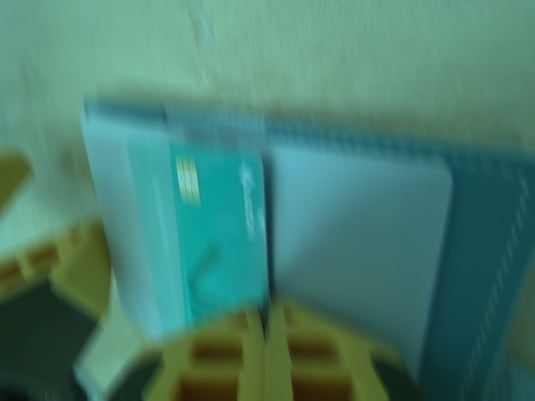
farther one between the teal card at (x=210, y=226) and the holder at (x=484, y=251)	the teal card
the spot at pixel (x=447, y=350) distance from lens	0.070 meters
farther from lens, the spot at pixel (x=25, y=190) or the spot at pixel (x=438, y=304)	the spot at pixel (x=25, y=190)
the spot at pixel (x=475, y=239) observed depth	0.060 meters
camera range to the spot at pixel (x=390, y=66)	0.066 meters
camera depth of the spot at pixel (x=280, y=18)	0.079 meters
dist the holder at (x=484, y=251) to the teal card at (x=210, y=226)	0.068 meters
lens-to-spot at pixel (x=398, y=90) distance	0.067 meters
